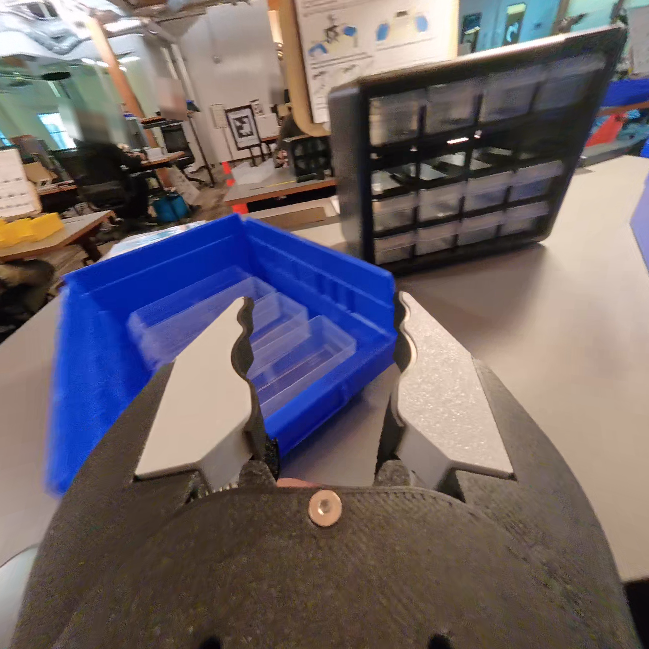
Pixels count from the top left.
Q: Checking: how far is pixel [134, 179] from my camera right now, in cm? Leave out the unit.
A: 346
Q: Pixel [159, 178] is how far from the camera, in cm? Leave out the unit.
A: 412
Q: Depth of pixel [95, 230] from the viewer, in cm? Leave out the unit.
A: 224
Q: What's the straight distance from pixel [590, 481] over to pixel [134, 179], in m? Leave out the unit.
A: 4.61
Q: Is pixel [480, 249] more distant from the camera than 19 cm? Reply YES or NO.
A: YES
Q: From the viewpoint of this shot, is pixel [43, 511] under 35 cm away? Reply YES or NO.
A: YES
